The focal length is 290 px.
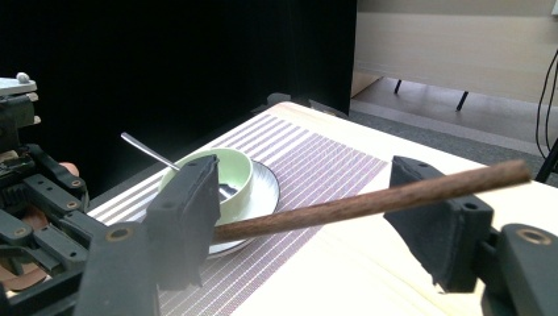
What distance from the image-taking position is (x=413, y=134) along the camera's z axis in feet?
5.129

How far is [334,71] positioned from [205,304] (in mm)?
1354

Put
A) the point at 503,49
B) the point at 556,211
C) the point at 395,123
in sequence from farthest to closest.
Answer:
the point at 395,123, the point at 503,49, the point at 556,211

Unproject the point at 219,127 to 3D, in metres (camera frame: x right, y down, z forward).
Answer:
(-0.329, -0.165, 1.593)

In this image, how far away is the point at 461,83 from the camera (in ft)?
4.477

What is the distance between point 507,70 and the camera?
120.5 cm

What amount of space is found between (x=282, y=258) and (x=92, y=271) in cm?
29.9

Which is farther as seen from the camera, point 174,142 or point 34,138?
point 174,142

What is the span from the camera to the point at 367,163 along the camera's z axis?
1.451ft

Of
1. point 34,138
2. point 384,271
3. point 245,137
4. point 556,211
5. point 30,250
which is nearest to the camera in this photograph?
point 30,250

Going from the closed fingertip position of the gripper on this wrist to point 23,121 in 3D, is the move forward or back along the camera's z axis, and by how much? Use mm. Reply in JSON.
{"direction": "forward", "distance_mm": 70}

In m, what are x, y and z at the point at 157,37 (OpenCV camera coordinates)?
(-0.496, -0.489, 1.165)

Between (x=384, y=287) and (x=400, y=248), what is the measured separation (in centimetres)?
5.3

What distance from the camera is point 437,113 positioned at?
1695 mm

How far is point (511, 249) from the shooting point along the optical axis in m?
0.059

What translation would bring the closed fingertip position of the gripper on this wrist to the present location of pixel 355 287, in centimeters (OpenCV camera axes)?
(7.1, 12.8, 18.1)

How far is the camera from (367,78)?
2068mm

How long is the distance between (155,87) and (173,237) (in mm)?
1314

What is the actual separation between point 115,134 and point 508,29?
165.6 cm

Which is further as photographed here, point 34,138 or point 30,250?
point 34,138

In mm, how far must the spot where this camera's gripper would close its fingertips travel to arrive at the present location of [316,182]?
321

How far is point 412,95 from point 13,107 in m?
2.072

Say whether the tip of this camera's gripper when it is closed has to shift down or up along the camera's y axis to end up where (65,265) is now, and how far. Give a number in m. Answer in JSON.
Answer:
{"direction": "down", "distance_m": 0.048}

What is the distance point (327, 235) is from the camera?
35.0 centimetres

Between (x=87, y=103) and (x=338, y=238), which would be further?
(x=87, y=103)

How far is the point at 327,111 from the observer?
1.663 meters

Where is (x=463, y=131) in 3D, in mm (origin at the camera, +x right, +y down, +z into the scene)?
(997, -138, 1525)
